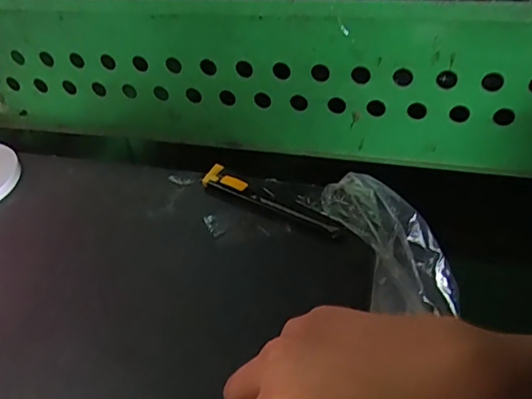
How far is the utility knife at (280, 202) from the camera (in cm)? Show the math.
Opposite edges: (207, 172), (343, 227)
Actual size across the view ~ 14.9 cm
Size in pixels = sqrt((343 - 207)**2 + (227 - 172)**2) = 147 px
Focal length ~ 510 px
Distance = focal length * actual size / size in pixels = 510 * 14.9 / 147 = 51.7 cm
